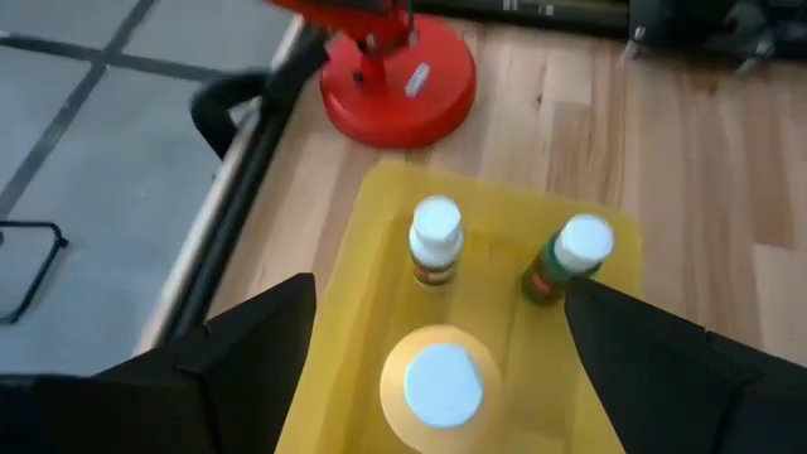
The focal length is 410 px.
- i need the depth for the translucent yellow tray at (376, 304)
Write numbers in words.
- Thirty-one centimetres
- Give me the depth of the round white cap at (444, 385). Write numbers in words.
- Fourteen centimetres
